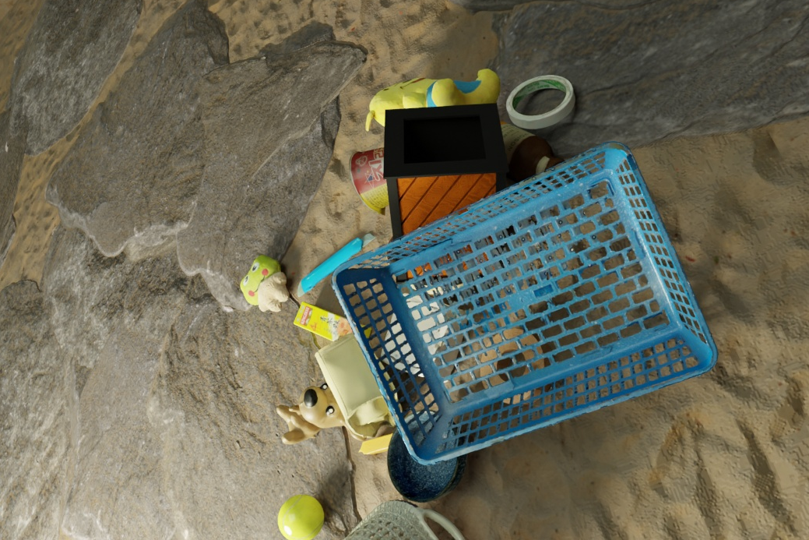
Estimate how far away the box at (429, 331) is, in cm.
97.4
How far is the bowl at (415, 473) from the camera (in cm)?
92.0
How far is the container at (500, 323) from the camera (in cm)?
80.6
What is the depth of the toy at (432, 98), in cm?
105.9
